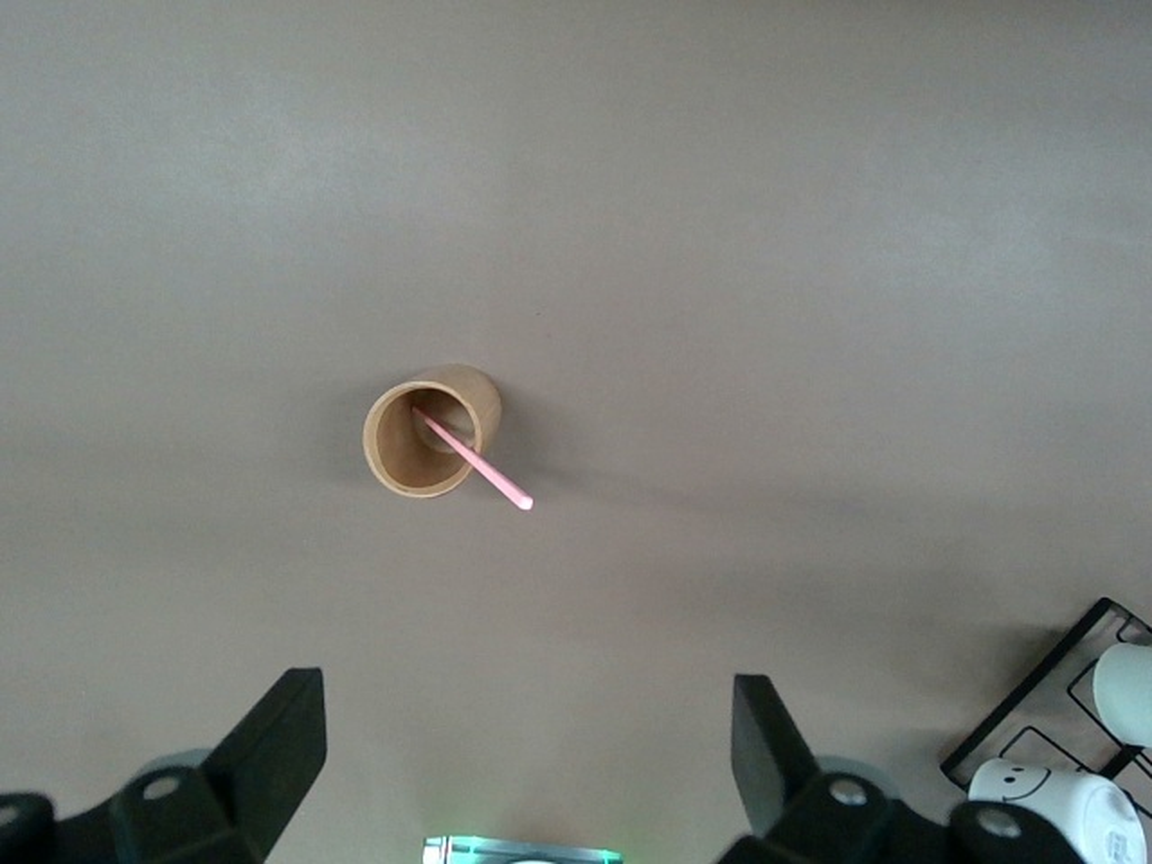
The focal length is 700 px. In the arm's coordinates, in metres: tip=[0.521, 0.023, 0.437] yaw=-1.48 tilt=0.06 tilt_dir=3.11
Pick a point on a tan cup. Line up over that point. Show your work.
Tan cup: pixel (414, 463)
Where the gripper would land: (566, 416)
Error right in the picture ≈ -0.116 m
Error up in the picture ≈ -0.026 m
Picture right, in the arm's axes = (cos(yaw), sin(yaw)) = (cos(-1.48), sin(-1.48)) = (0.091, -0.996)
Picture up, in the arm's axes = (-sin(yaw), cos(yaw)) = (0.996, 0.091)
Move = error right × picture right + error up × picture up = -0.116 × (0.091, -0.996) + (-0.026) × (0.996, 0.091) = (-0.036, 0.113) m
Goal = tip + move = (0.521, 0.023) + (-0.036, 0.113) = (0.485, 0.136) m
Distance to move = √((-0.036)² + 0.113²) = 0.119 m
Lined up to begin with (within 0.02 m)? 0.119 ≥ 0.02, so no
